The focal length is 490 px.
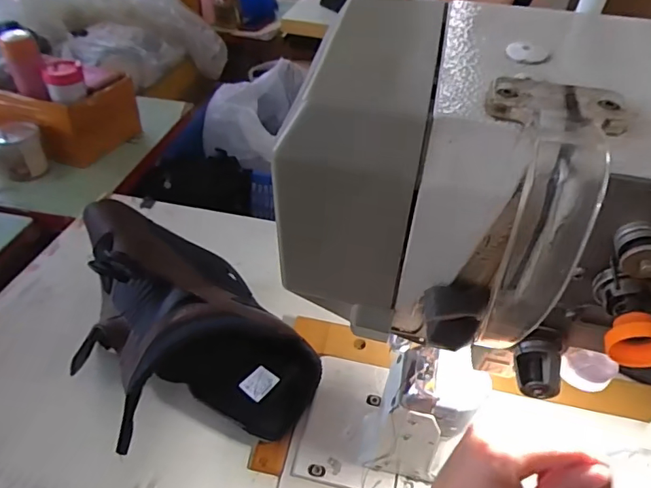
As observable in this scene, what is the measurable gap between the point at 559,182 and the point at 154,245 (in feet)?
1.622

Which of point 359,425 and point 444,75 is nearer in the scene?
point 444,75

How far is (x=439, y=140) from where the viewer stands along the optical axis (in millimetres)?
187

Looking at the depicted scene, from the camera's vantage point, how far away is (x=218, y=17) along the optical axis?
1728 mm

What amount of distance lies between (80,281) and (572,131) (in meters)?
0.697

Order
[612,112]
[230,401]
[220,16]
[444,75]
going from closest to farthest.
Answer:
[612,112]
[444,75]
[230,401]
[220,16]

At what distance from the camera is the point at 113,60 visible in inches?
52.58

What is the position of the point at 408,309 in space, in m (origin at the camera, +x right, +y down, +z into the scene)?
(0.044, 0.035, 0.262)

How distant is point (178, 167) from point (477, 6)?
3.503 feet

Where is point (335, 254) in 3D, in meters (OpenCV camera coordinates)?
(0.006, 0.006, 0.270)

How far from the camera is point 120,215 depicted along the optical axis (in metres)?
0.560

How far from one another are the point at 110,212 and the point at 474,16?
0.457 m

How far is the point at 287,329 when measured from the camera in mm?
466

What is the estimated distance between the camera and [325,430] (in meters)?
0.515

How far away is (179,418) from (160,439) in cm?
3.0

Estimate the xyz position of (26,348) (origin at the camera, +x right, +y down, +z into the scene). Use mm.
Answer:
(-395, 138, 650)

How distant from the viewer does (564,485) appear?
0.910 feet

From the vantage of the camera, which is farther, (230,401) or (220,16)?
(220,16)

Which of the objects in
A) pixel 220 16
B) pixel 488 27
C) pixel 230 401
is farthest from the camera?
pixel 220 16

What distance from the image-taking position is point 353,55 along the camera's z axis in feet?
0.727

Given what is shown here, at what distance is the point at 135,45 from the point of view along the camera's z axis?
1365 mm

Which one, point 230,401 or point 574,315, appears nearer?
point 574,315

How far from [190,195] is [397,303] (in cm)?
106.4
